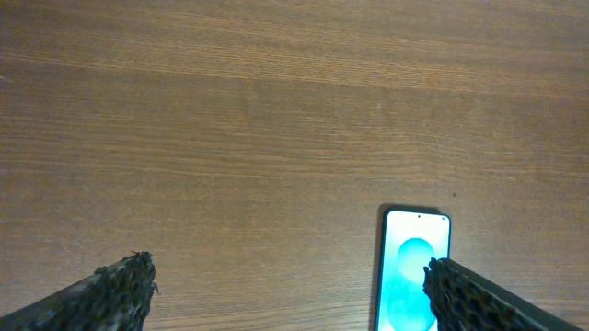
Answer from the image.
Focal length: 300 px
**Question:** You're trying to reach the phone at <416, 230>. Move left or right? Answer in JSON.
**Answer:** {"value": "right"}

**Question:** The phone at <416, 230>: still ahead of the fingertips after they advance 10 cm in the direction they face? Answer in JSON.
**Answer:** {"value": true}

